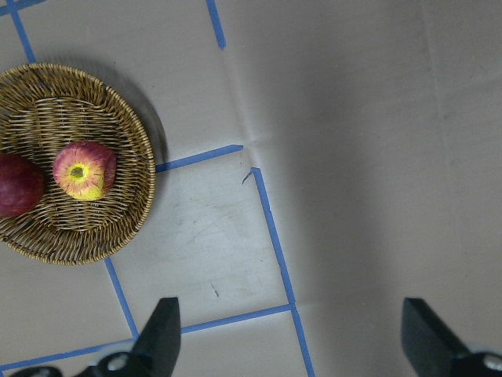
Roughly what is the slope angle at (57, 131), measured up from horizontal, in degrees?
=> 2
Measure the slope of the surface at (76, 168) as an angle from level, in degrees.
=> 13
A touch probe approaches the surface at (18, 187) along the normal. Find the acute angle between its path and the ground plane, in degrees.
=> 37
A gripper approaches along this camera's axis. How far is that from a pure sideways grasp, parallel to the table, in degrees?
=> 75
